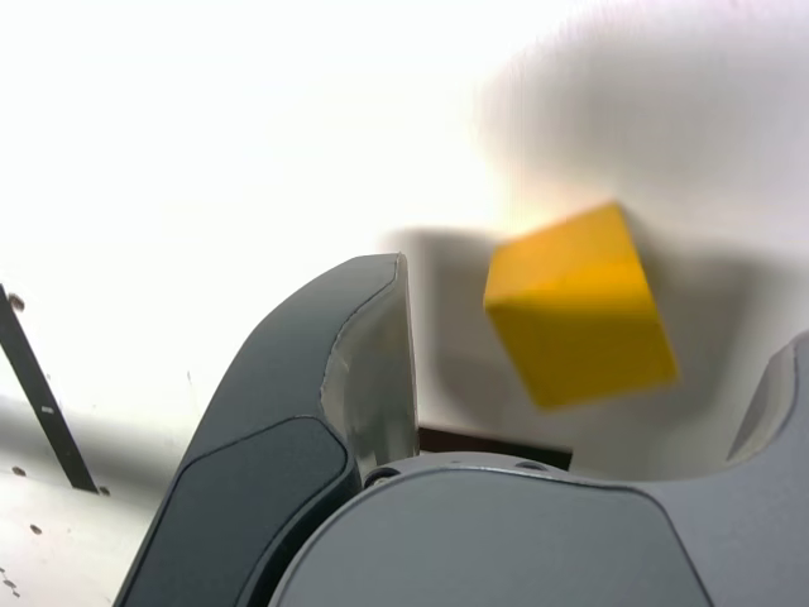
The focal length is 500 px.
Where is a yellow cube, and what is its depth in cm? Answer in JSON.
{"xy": [580, 307], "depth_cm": 12.9}
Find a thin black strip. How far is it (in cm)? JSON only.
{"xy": [44, 396], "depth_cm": 27.0}
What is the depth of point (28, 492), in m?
0.328
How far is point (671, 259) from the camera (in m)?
0.155
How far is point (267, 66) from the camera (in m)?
0.155
